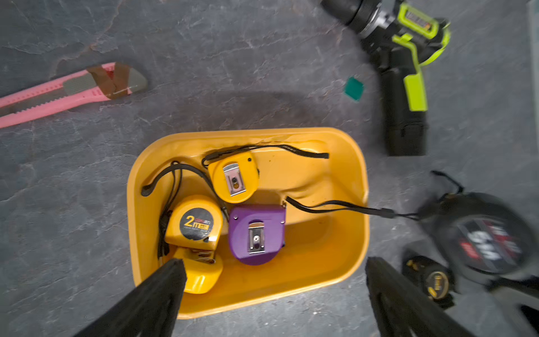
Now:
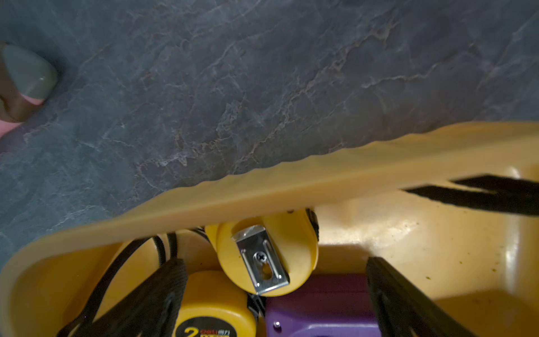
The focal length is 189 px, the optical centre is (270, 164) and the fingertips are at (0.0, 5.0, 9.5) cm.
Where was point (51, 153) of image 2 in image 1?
[115, 119]
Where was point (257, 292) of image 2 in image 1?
[230, 196]
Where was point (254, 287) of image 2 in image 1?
[229, 193]
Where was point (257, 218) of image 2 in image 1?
[235, 162]
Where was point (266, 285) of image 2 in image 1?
[235, 191]
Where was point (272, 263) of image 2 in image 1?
[239, 181]
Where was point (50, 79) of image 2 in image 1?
[143, 86]
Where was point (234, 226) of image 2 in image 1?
[224, 164]
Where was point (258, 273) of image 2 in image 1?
[232, 186]
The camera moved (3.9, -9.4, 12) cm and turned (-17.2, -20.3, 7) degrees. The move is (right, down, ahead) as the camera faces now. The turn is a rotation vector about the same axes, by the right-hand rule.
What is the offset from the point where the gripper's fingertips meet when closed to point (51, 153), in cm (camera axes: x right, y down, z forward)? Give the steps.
Same point in image 1: (115, 119)
Lens distortion: small
With the camera's turn undone = (115, 119) rotated by (17.2, 20.3, -7) degrees = (189, 83)
Shift in x = 189 - 51 = 138 px
Pixels from centre = 189 - 270 = -81 px
Depth = (focal length * move right - pixels from centre * move ahead) / shift = (189 * 3.9 - (-81) * 12) / 138 = (737.1 - (-972)) / 138 = 1709.1 / 138 = 12.4 cm
Right of the camera = (x - centre x) * depth / focal length = (51 - 270) * 12.4 / 189 = -14.4 cm
Down from the camera = (y - centre y) * depth / focal length = (153 - 164) * 12.4 / 189 = -0.7 cm
Offset = (right, down, depth) - fingertips = (-14.4, -0.7, 12.4) - (0.0, 5.0, 9.5) = (-14.4, -5.7, 2.9) cm
Between the fingers? no
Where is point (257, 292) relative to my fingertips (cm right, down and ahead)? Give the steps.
Same point in image 1: (230, 196)
Lens distortion: small
With the camera's turn undone = (230, 196) rotated by (17.2, 20.3, -7) degrees = (299, 139)
Shift in y = 139 - 292 = -153 px
Pixels from centre = 139 - 164 = -25 px
Depth = (focal length * move down - pixels from centre * move ahead) / shift = (189 * (-9.4) - (-25) * 12) / (-153) = (-1776.6 - (-300)) / (-153) = -1476.6 / (-153) = 9.7 cm
Right of the camera: about -0.7 cm
Down from the camera: about 6.1 cm
Offset = (right, down, depth) - fingertips = (-0.7, 6.1, 9.7) - (0.0, 5.0, 9.5) = (-0.7, 1.1, 0.2) cm
Between the fingers? maybe
